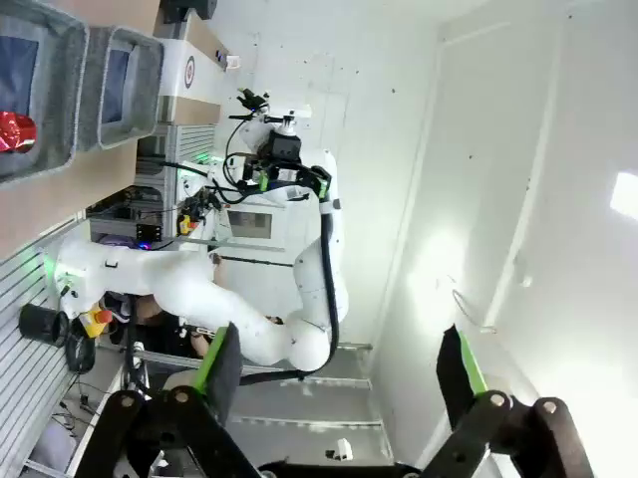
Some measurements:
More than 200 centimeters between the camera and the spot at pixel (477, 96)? yes
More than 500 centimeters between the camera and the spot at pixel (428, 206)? no
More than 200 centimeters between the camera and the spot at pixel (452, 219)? yes
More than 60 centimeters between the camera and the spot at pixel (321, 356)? yes
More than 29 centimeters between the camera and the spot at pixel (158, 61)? yes
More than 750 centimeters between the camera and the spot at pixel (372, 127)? no
